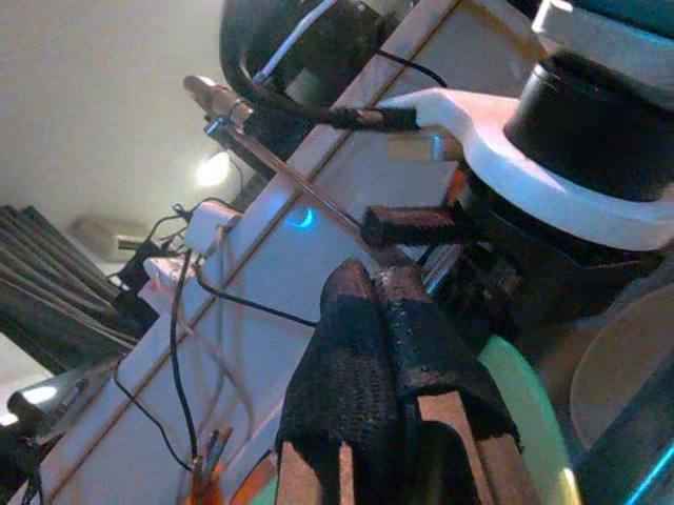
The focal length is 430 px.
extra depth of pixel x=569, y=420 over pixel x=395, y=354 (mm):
354
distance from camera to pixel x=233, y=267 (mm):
586
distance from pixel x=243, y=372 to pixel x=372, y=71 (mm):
464
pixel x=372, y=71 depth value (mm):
583
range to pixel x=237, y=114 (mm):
363
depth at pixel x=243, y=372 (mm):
605
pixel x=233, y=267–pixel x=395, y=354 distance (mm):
543
